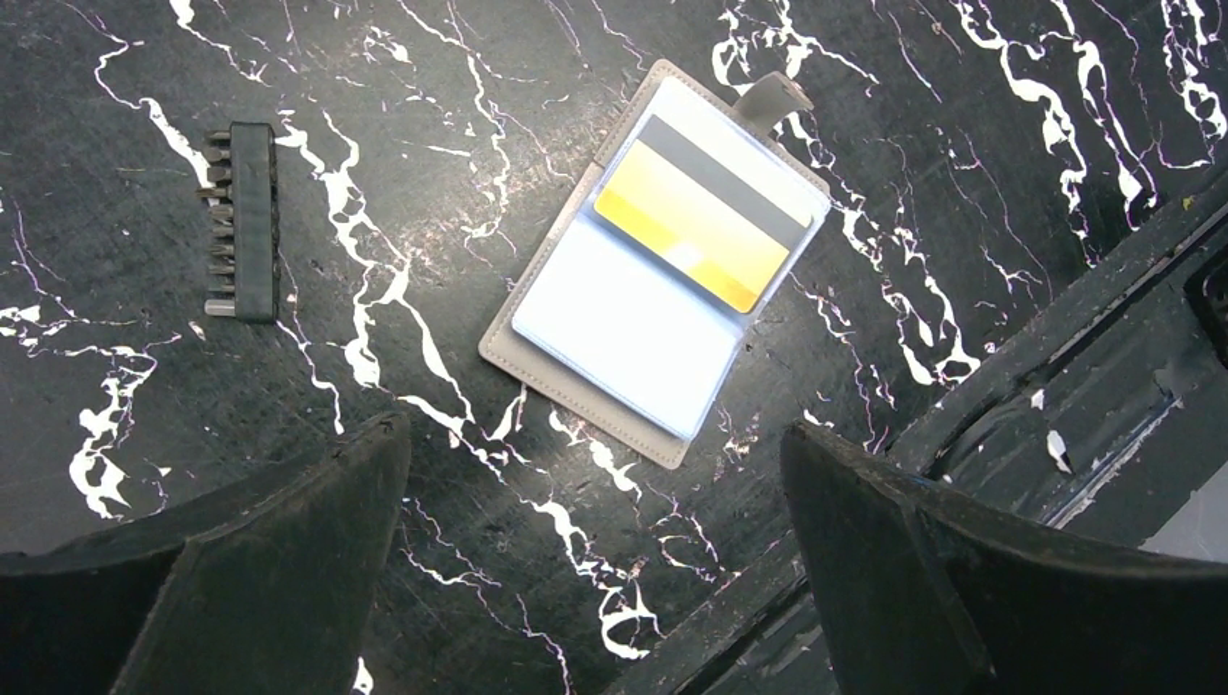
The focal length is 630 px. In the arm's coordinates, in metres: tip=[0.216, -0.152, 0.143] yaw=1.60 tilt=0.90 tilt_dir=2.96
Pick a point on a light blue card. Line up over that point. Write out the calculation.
Light blue card: at (637, 340)
Spot straight below the gripper: (519, 392)
Offset right in the picture ≈ 0.049 m
Offset up in the picture ≈ 0.024 m
Picture right, in the arm's axes = (cos(yaw), sin(yaw)) = (cos(1.60), sin(1.60)) = (-0.029, 1.000)
Picture up, in the arm's axes = (-sin(yaw), cos(yaw)) = (-1.000, -0.029)
Move = offset right × picture right + offset up × picture up = 0.049 × (-0.029, 1.000) + 0.024 × (-1.000, -0.029) = (-0.025, 0.048) m
Target = tip + move = (0.216, -0.152) + (-0.025, 0.048) = (0.191, -0.104) m
Distance to move = √((-0.025)² + 0.048²) = 0.054 m
Lined up before the move (within 0.02 m)? 0.054 ≥ 0.02, so no
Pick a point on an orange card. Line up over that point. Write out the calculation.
Orange card: at (695, 217)
Spot straight below the gripper: (519, 392)
Offset right in the picture ≈ 0.075 m
Offset up in the picture ≈ 0.078 m
Picture right, in the arm's axes = (cos(yaw), sin(yaw)) = (cos(1.60), sin(1.60)) = (-0.029, 1.000)
Picture up, in the arm's axes = (-sin(yaw), cos(yaw)) = (-1.000, -0.029)
Move = offset right × picture right + offset up × picture up = 0.075 × (-0.029, 1.000) + 0.078 × (-1.000, -0.029) = (-0.080, 0.073) m
Target = tip + move = (0.216, -0.152) + (-0.080, 0.073) = (0.136, -0.079) m
Distance to move = √((-0.080)² + 0.073²) = 0.108 m
Lined up before the move (within 0.02 m)? 0.108 ≥ 0.02, so no
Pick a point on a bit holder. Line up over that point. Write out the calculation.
Bit holder: at (246, 220)
Spot straight below the gripper: (519, 392)
Offset right in the picture ≈ -0.108 m
Offset up in the picture ≈ 0.069 m
Picture right, in the arm's axes = (cos(yaw), sin(yaw)) = (cos(1.60), sin(1.60)) = (-0.029, 1.000)
Picture up, in the arm's axes = (-sin(yaw), cos(yaw)) = (-1.000, -0.029)
Move = offset right × picture right + offset up × picture up = -0.108 × (-0.029, 1.000) + 0.069 × (-1.000, -0.029) = (-0.066, -0.110) m
Target = tip + move = (0.216, -0.152) + (-0.066, -0.110) = (0.150, -0.262) m
Distance to move = √((-0.066)² + (-0.110)²) = 0.128 m
Lined up before the move (within 0.02 m)? 0.128 ≥ 0.02, so no
